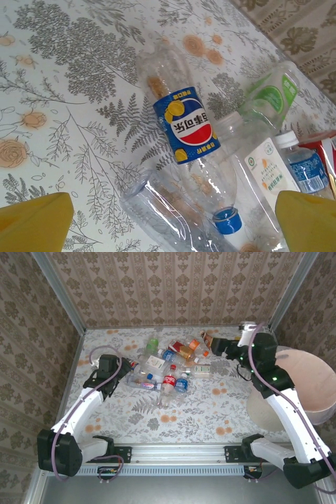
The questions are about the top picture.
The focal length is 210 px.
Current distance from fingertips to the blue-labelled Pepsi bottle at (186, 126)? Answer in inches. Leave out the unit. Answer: 5.3
